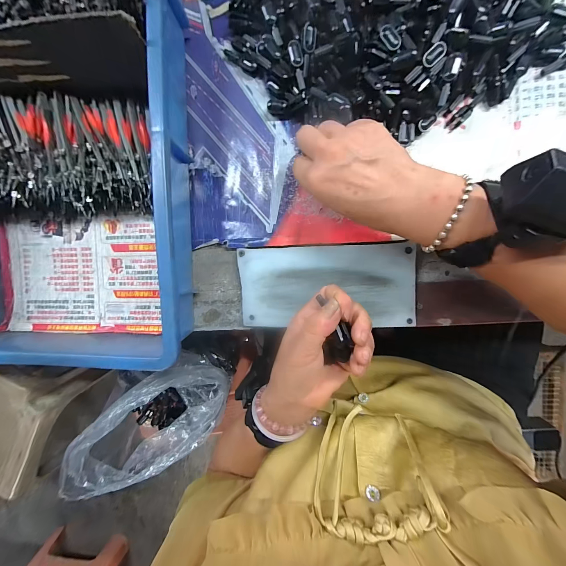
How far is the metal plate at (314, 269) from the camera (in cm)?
29.3
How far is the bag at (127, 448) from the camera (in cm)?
39.7
